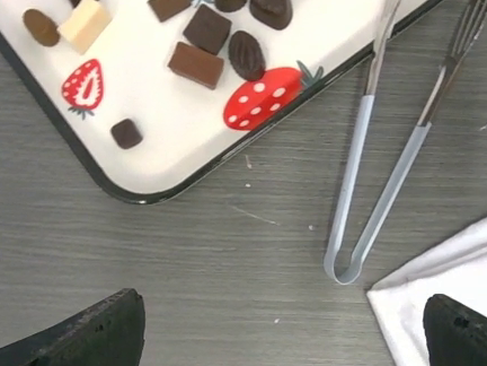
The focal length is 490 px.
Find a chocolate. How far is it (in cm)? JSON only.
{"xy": [196, 64], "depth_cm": 34.6}
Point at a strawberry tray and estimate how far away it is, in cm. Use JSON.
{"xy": [109, 86], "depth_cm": 36.2}
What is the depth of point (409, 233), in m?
0.365
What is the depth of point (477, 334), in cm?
10.6
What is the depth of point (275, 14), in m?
0.353
